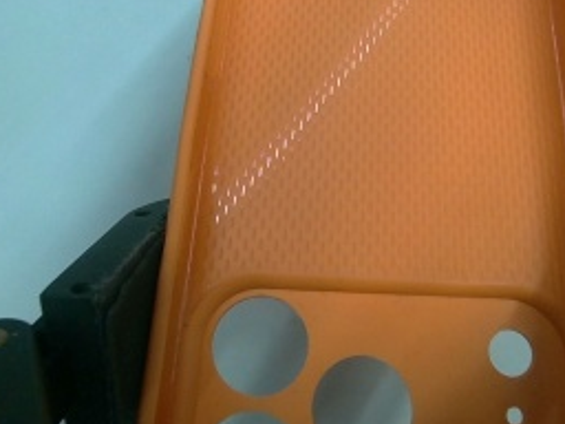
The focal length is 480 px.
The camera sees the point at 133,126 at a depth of 17.6 cm.
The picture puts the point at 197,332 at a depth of 8.2 cm.
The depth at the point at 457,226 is 8.5 cm.
